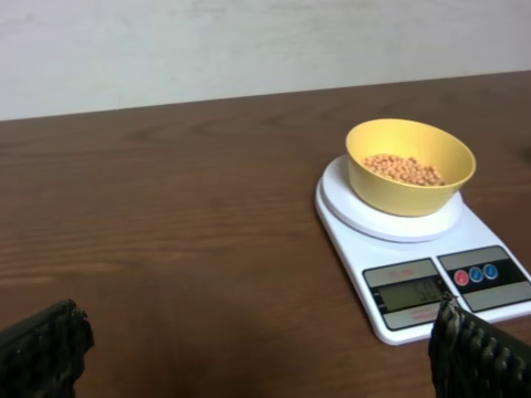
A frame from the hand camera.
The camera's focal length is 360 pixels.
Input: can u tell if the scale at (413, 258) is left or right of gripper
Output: right
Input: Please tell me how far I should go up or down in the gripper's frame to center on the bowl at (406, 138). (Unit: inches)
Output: down by 1.6
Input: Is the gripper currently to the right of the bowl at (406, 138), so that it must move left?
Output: no
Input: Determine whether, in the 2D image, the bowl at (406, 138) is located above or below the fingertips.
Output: above
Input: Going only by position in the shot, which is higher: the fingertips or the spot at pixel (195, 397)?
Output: the fingertips
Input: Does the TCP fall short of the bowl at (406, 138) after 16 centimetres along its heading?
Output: yes
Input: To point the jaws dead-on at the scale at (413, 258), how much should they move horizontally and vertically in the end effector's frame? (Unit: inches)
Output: right by 5.3, then down by 4.5
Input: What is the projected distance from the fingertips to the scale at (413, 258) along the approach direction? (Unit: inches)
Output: 7.6
